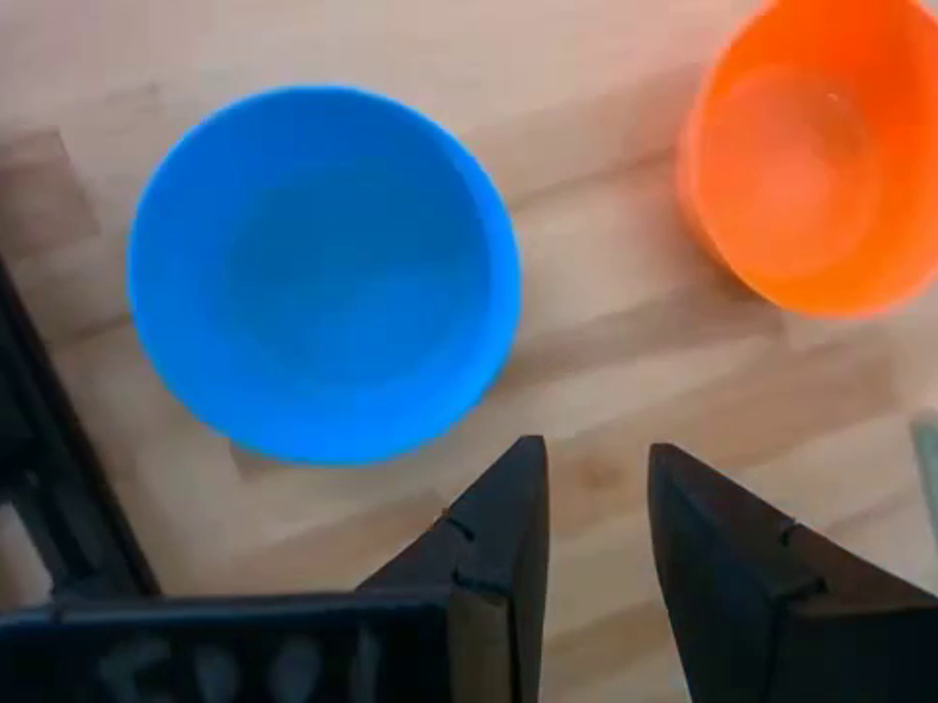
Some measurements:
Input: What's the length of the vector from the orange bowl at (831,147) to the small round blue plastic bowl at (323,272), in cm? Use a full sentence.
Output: The distance from the orange bowl at (831,147) to the small round blue plastic bowl at (323,272) is 21.8 centimetres.
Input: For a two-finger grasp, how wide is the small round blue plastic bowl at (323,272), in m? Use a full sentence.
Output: The small round blue plastic bowl at (323,272) is approximately 0.117 metres in width.
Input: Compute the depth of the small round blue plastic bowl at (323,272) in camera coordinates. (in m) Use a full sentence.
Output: The distance from the camera to the small round blue plastic bowl at (323,272) is 0.241 metres.
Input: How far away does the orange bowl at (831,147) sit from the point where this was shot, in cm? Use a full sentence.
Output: The distance between the lens and the orange bowl at (831,147) is 27.1 centimetres.
